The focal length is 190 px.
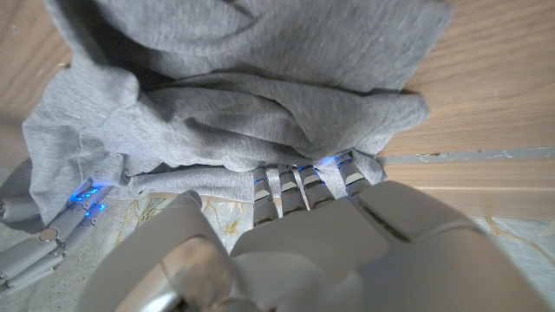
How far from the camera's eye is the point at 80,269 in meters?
0.744

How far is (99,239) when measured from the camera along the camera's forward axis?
0.804 meters

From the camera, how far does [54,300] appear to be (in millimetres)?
676
